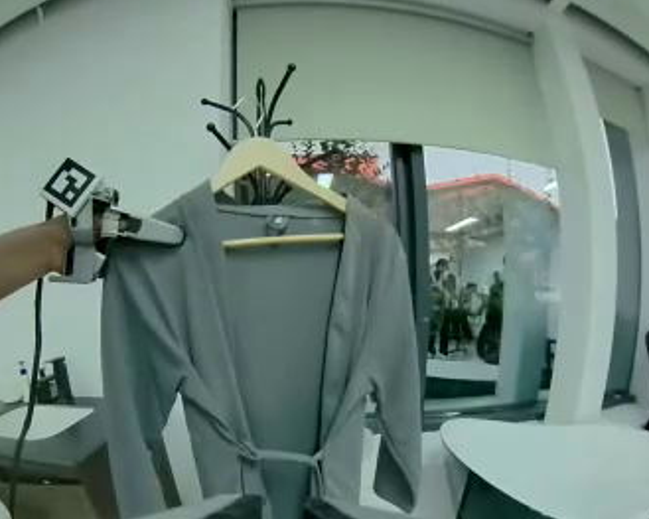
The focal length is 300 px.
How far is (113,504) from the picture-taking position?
49.3 centimetres

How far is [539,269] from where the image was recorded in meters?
1.41

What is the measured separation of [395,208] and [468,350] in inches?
29.72

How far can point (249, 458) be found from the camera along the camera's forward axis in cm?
34.1

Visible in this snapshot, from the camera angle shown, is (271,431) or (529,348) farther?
(529,348)

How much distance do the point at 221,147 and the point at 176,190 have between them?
0.22 meters

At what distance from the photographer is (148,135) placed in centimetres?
99.4

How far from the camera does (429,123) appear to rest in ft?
4.29

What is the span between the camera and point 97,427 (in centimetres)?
61.9

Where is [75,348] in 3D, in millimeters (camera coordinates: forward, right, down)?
(860, -934, 280)

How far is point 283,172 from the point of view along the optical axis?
1.496 feet

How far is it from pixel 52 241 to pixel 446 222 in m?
1.40

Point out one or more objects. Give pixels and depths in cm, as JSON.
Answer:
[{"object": "robe", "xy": [253, 366], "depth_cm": 39.3}]

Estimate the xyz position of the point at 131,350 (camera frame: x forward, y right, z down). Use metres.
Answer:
(0.340, -0.263, 0.111)

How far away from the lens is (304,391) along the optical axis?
400mm

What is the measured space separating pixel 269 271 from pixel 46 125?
1.33 metres

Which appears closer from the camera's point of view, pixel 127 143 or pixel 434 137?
pixel 127 143
